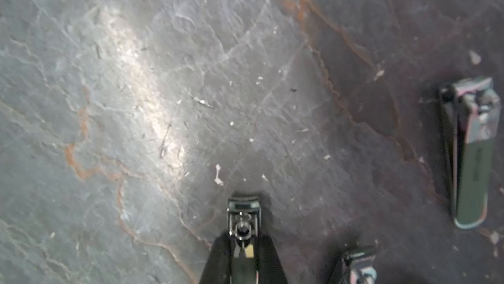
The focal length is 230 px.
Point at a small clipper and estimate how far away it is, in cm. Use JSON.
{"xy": [468, 98], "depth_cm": 8.0}
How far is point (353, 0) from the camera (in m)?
0.082
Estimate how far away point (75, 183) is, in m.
0.094
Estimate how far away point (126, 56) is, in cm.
8.5
